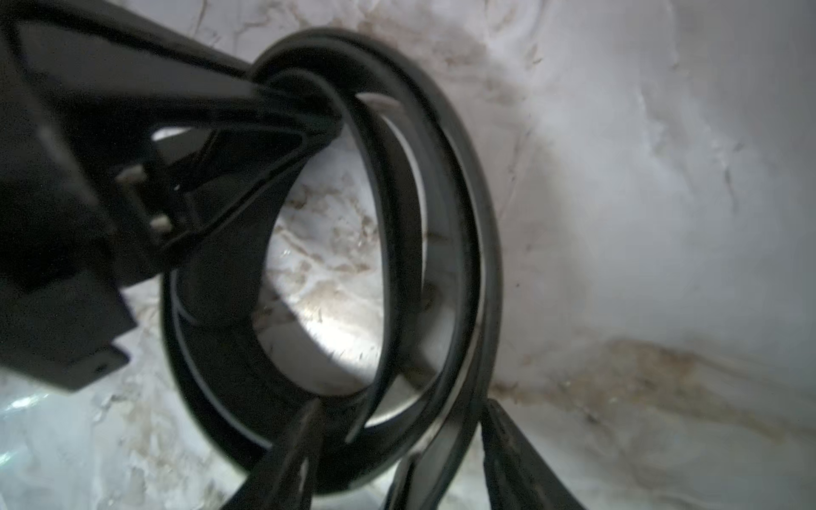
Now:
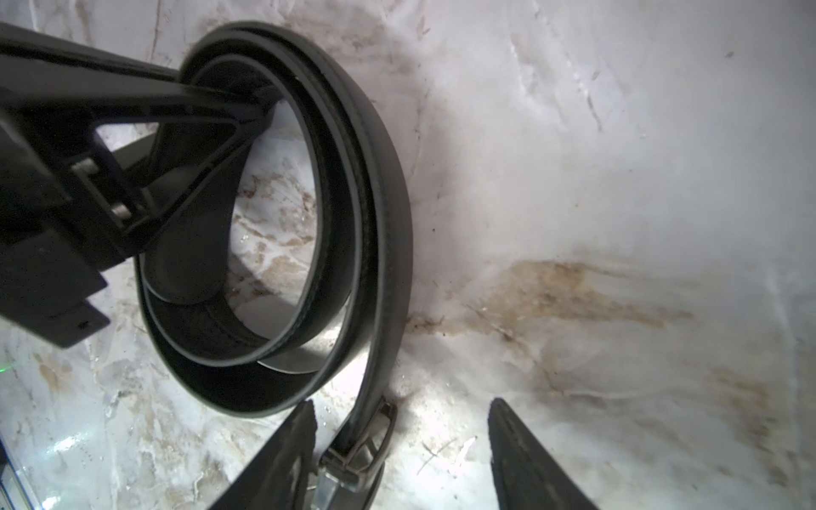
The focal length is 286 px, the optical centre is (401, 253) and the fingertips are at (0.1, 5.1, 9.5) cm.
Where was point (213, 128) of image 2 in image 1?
[278, 136]
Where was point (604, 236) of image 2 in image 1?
[724, 328]
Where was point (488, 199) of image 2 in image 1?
[589, 262]
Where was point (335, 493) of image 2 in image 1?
out of view
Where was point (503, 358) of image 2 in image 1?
[584, 441]
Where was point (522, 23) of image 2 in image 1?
[656, 74]
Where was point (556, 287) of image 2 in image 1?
[658, 374]
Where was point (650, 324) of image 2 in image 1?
[768, 435]
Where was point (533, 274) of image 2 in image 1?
[632, 355]
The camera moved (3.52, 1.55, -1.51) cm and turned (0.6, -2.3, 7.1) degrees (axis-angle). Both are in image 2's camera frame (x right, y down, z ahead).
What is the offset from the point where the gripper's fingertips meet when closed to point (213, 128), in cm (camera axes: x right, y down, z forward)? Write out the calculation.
Match in image 1: (278, 136)
Lens distortion: small
Without the rotation = (278, 136) rotated by (-0.6, 2.3, -7.1) degrees = (279, 156)
Disparity in x = 279 − 213 = 66 px
Pixels from centre = 279 − 401 = -122 px
Depth = (focal length × move right − pixels from centre × move ahead) ÷ disparity = (286 × 3.52 − (-122) × (-1.51)) ÷ 66 = (1006.72 − 184.22) ÷ 66 = 822.5 ÷ 66 = 12.5 cm
Right of the camera ≈ -8.2 cm
Down from the camera ≈ -5.1 cm
Offset = (right, down, depth) − fingertips = (-8.2, -5.1, 12.5) − (0.1, 5.1, 9.5) = (-8.3, -10.2, 3.0) cm
Between the fingers? no
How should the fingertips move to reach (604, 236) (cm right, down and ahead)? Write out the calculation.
Match in image 1: (724, 328)
Lens distortion: small
Without the rotation = (724, 328) rotated by (-0.6, 2.3, -7.1) degrees = (760, 292)
Disparity in x = 760 − 604 = 156 px
Pixels from centre = 760 − 401 = 359 px
Depth = (focal length × move right − pixels from centre × move ahead) ÷ disparity = (286 × 3.52 − 359 × (-1.51)) ÷ 156 = (1006.72 − (-542.09)) ÷ 156 = 1548.81 ÷ 156 = 9.9 cm
Right of the camera = (x − centre x) × depth ÷ focal length = (604 − 401) × 9.9 ÷ 286 = 7.0 cm
Down from the camera = (y − centre y) × depth ÷ focal length = (236 − 253) × 9.9 ÷ 286 = -0.6 cm
Offset = (right, down, depth) − fingertips = (7.0, -0.6, 9.9) − (0.1, 5.1, 9.5) = (6.9, -5.7, 0.4) cm
Between the fingers? no
